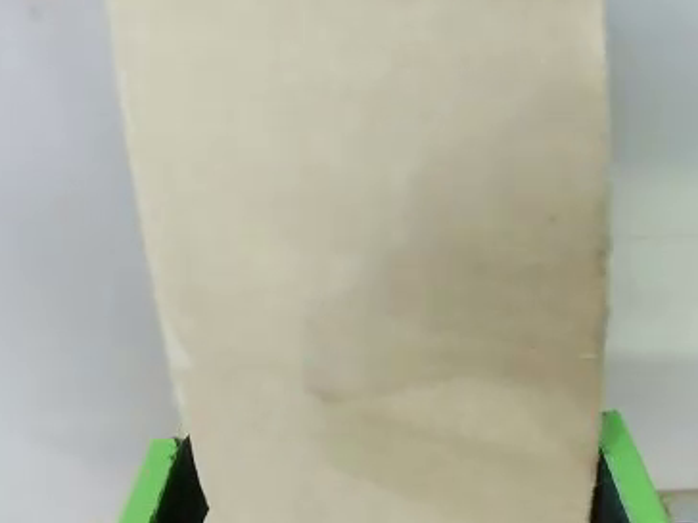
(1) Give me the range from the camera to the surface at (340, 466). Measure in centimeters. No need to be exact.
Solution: 16 centimeters
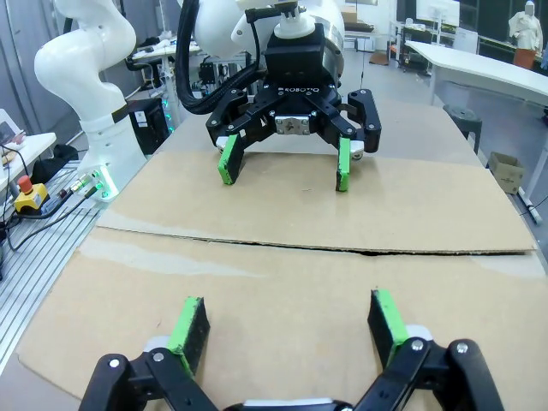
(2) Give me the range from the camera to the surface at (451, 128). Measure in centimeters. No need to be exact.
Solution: 56 centimeters
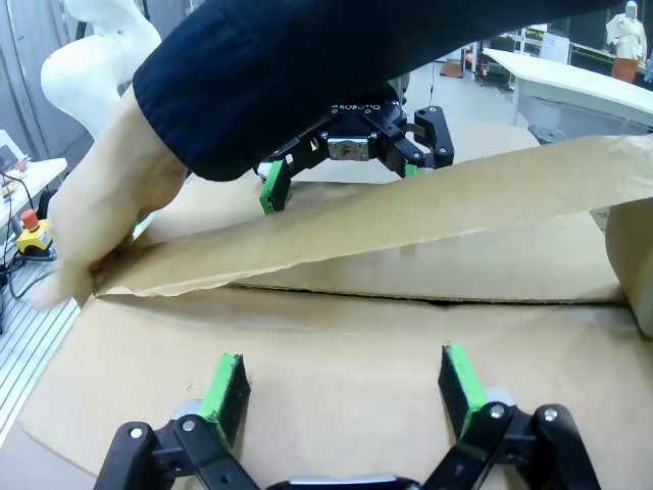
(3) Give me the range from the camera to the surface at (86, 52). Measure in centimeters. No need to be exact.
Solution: 40 centimeters
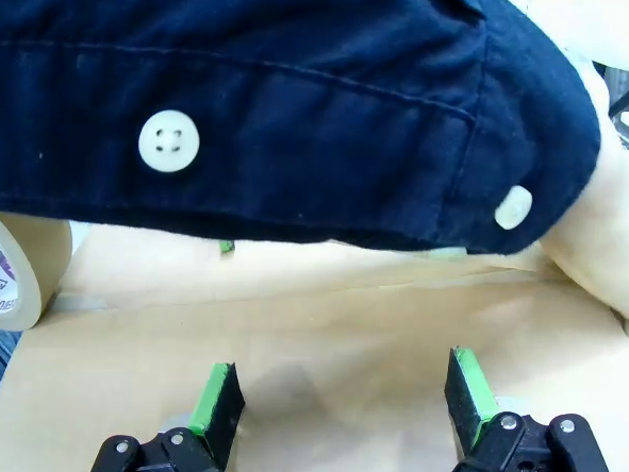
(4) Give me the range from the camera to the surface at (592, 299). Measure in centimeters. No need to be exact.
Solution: 28 centimeters
